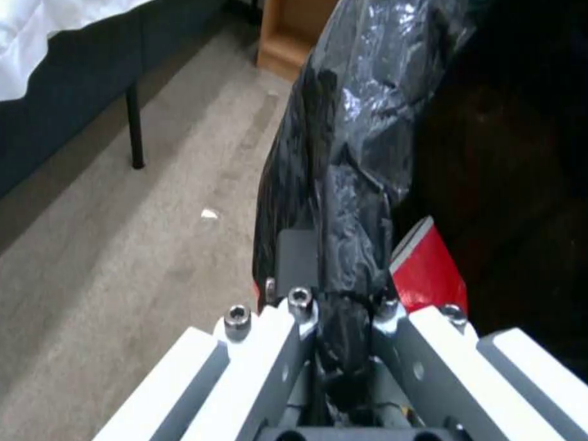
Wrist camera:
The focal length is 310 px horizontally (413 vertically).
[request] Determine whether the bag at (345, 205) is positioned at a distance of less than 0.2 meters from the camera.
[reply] yes
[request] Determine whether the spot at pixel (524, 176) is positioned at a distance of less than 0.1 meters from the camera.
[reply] no
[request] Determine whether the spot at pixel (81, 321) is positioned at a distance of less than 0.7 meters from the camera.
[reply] yes
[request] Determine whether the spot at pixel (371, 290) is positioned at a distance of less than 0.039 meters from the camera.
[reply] no
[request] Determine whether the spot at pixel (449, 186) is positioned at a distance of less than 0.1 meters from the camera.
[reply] no
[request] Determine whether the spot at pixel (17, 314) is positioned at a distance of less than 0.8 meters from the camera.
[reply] yes
